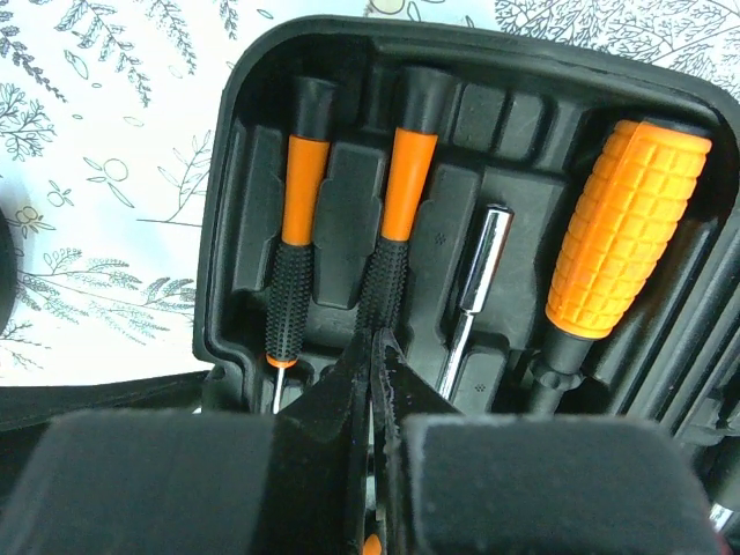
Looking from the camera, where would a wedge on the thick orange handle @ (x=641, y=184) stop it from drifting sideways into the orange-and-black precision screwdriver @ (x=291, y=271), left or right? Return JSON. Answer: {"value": "left"}
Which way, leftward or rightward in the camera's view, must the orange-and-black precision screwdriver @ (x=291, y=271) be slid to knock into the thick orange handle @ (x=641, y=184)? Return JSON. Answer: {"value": "rightward"}
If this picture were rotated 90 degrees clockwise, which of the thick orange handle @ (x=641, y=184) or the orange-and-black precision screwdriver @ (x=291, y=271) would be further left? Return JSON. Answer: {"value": "the orange-and-black precision screwdriver"}
